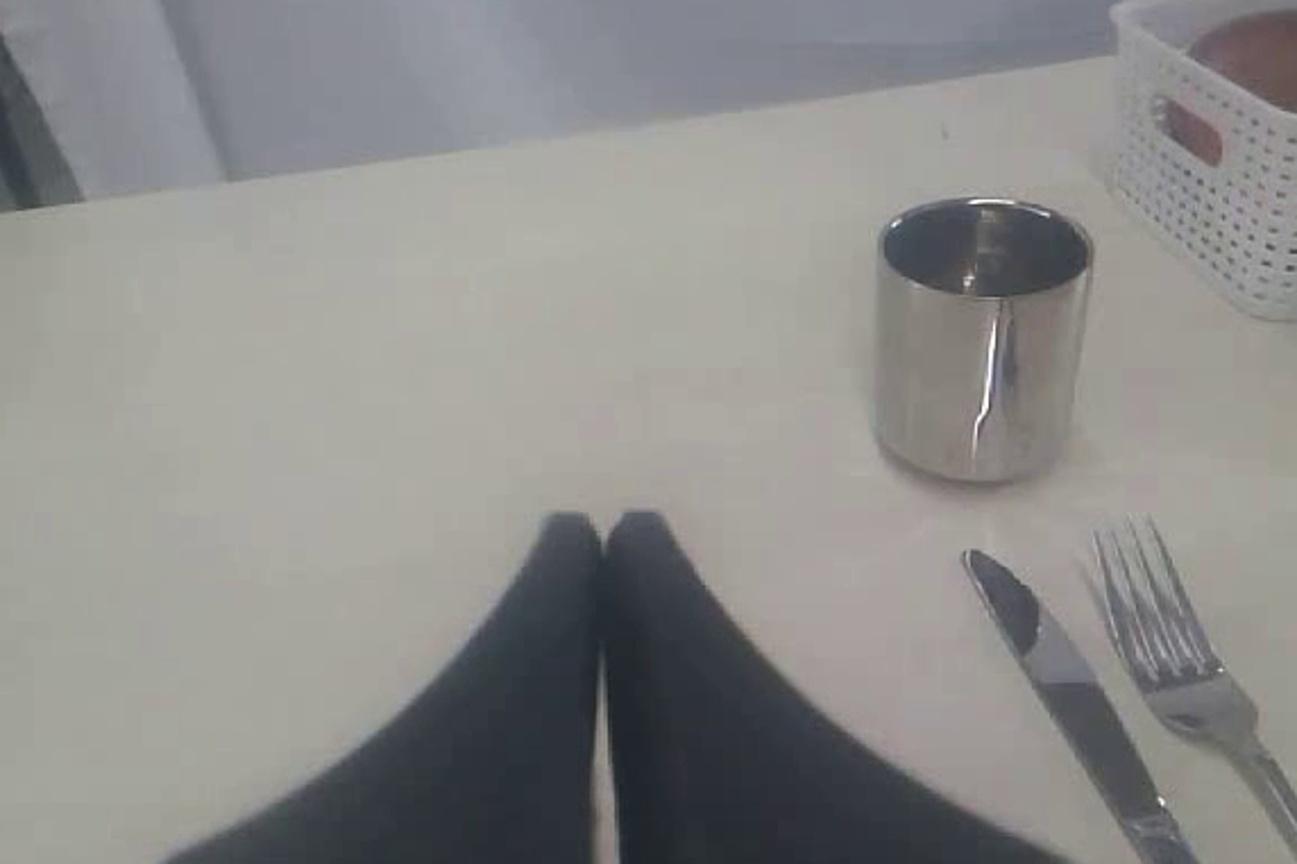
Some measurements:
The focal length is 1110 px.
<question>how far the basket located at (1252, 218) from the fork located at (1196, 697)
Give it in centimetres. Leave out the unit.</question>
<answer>21.4</answer>
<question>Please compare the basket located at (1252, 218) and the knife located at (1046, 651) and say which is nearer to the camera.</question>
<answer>knife</answer>
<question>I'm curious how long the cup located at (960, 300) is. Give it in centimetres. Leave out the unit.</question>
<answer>9.4</answer>
